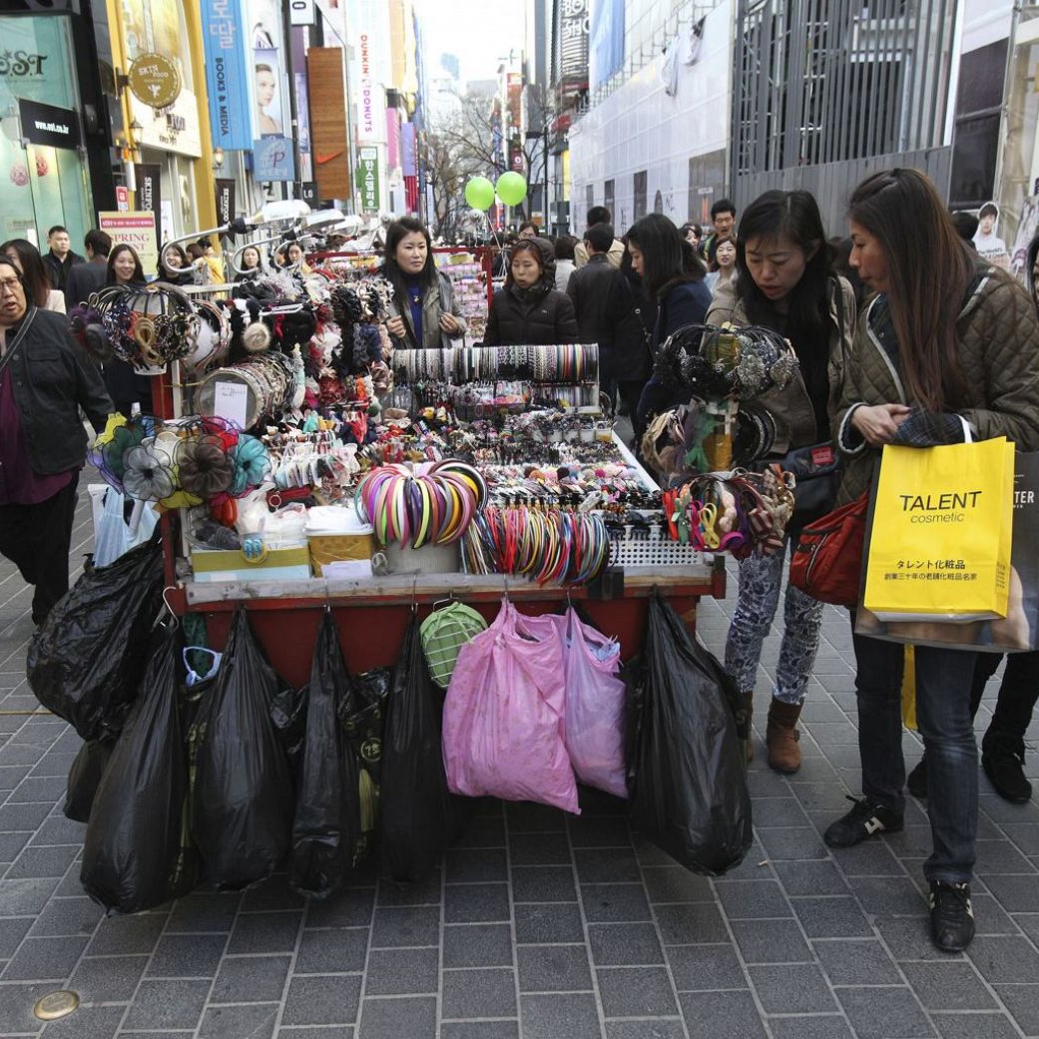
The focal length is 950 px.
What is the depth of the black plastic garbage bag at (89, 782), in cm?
281.8
